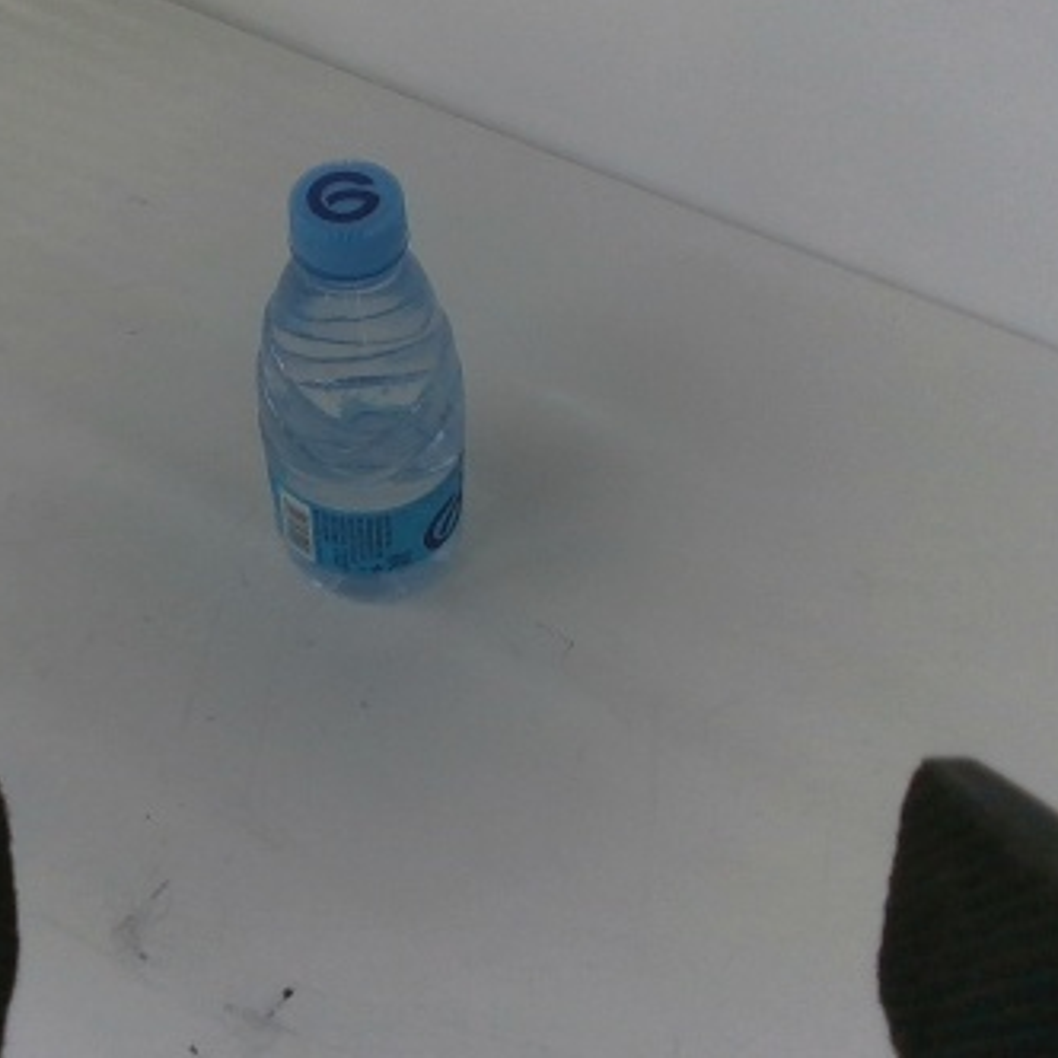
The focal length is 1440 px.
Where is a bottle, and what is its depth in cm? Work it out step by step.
Location: (361, 377)
Endpoints: (259, 380), (460, 380)
Apparent size = 460 - 259 = 201 px
Real size ~ 5.9 cm
Distance = focal length * real size / apparent size = 1440 * 5.9 / 201 = 42.3 cm
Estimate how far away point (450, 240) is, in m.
0.590
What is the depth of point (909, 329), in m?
0.557
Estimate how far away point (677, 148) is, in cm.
59.4
